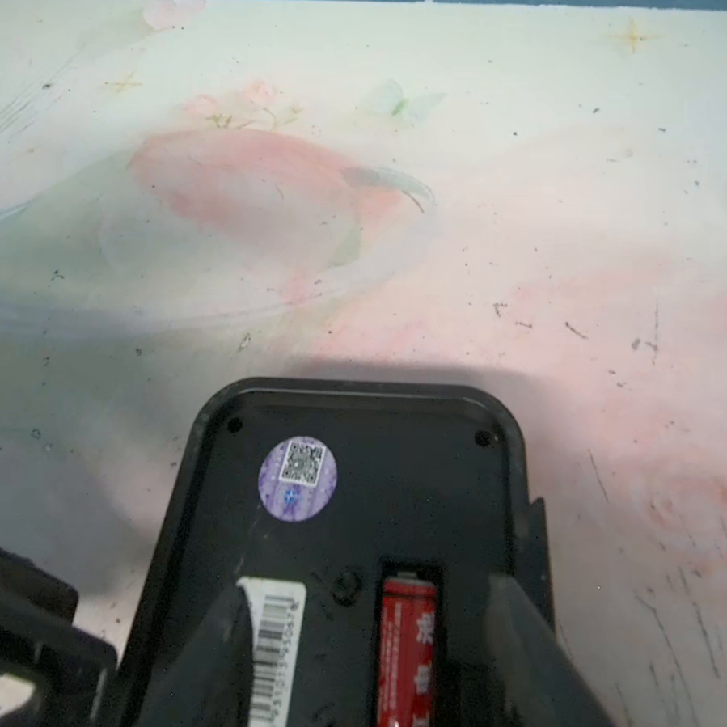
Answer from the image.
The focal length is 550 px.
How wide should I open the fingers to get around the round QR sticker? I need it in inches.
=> about 0.9 in
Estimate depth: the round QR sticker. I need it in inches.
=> about 6.2 in
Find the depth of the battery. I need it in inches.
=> about 5.0 in
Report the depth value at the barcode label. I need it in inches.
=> about 5.2 in
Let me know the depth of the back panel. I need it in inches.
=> about 6.0 in
